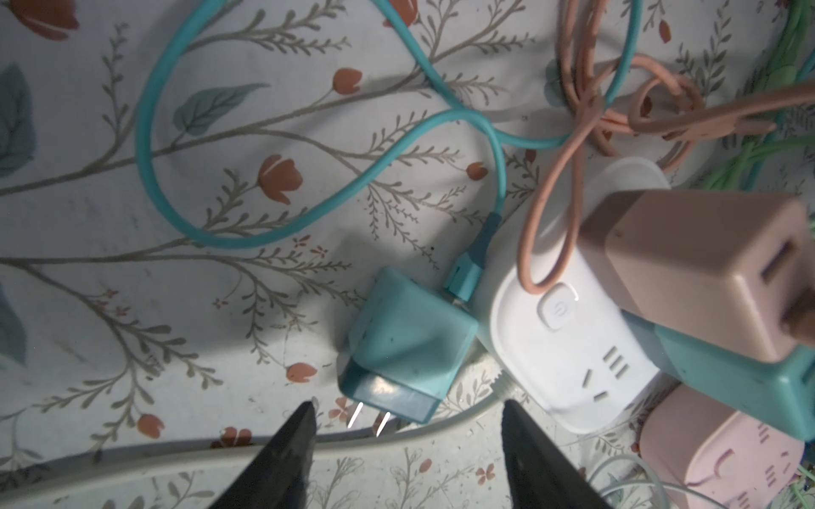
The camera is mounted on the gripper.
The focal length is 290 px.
side offset the pink adapter @ (688, 268): 7 centimetres to the right
fingertip proximity the white rounded plastic socket block @ (569, 348) or the teal cube-shaped plug @ (406, 336): The teal cube-shaped plug
